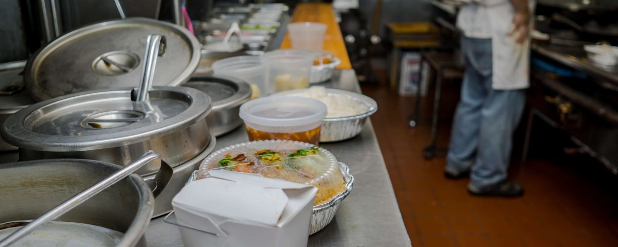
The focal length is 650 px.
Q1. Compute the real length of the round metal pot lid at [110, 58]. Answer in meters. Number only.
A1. 0.277

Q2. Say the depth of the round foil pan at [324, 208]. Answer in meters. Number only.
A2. 0.757

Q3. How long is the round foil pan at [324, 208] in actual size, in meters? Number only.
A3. 0.187

